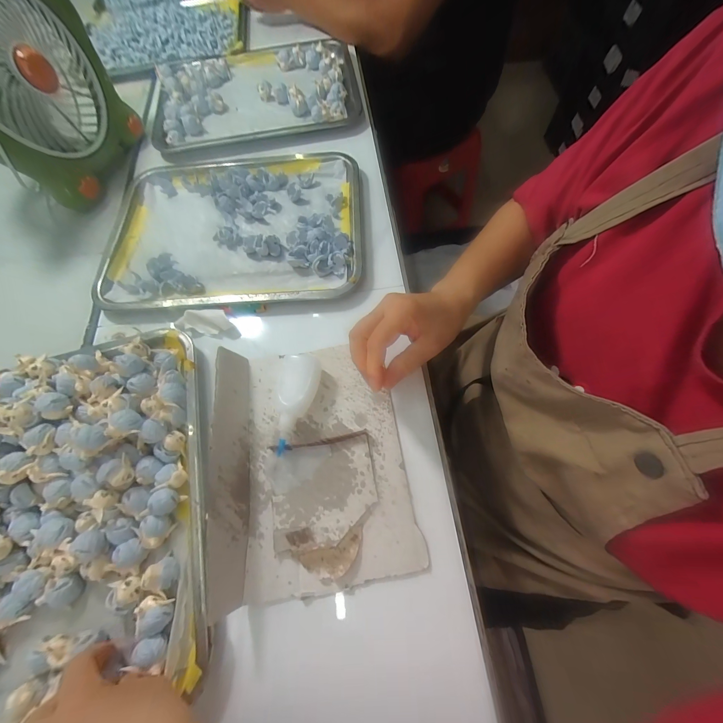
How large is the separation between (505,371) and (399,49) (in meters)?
0.80

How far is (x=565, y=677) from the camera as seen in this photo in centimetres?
40.7

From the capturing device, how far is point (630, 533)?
19.3 cm

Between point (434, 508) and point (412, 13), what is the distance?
896mm

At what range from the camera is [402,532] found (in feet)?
0.93

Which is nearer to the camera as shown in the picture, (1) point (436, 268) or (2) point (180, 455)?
(2) point (180, 455)

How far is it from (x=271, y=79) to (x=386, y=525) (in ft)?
2.36

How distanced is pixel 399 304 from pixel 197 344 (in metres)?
0.26

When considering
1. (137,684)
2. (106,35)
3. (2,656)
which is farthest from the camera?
(106,35)

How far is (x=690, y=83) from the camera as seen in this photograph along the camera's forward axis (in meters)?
0.18

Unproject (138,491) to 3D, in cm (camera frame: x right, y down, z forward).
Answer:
(-21.3, 12.4, 29.5)

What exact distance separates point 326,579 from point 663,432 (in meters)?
0.27

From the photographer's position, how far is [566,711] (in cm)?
38.0

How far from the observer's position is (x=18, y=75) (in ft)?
1.23

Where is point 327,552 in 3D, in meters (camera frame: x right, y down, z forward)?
(-0.031, 0.172, 0.278)

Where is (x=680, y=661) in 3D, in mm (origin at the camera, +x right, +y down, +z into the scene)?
(390, 367, 377)

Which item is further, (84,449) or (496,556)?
(496,556)

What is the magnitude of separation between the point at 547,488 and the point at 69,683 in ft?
1.23

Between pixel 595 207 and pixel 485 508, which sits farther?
pixel 485 508

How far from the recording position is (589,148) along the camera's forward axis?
0.25 m

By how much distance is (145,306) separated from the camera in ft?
1.29

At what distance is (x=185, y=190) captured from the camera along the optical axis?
1.594 ft

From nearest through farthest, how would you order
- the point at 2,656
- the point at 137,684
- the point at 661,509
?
the point at 661,509 < the point at 137,684 < the point at 2,656
